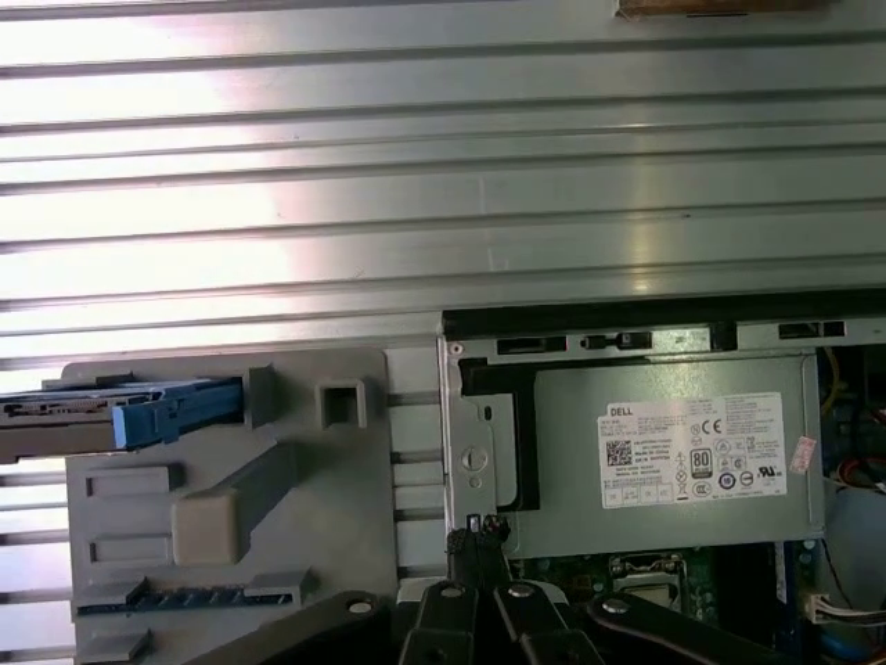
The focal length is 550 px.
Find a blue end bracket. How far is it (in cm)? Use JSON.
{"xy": [186, 408], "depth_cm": 25.8}
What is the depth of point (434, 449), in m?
0.376
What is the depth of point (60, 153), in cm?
37.1
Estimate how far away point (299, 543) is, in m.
0.366
